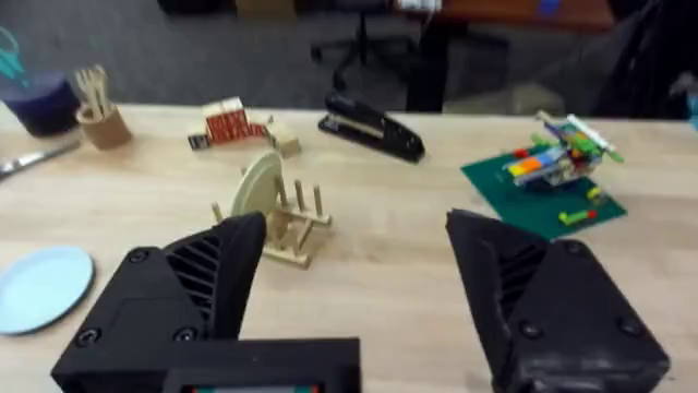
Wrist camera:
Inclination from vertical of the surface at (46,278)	89°
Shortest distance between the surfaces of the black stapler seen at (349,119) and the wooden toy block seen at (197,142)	7 inches
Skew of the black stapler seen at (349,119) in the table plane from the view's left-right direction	31°
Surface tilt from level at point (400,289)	0°
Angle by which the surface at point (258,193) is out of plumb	4°
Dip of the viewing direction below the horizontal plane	47°
